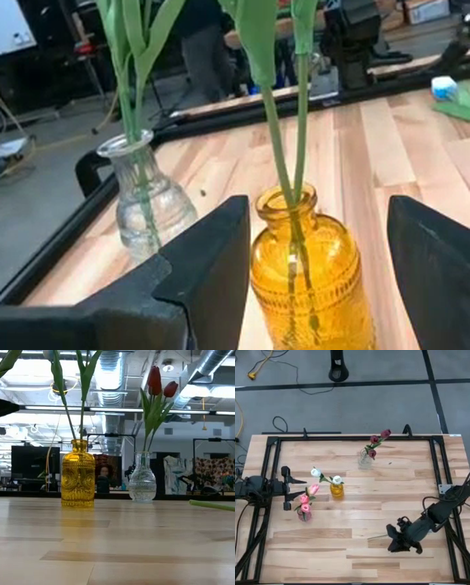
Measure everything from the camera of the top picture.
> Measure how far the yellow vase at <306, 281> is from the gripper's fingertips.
133 mm
